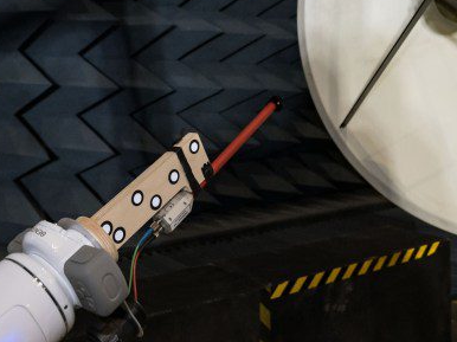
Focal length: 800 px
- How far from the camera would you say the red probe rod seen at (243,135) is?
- 1.3m.
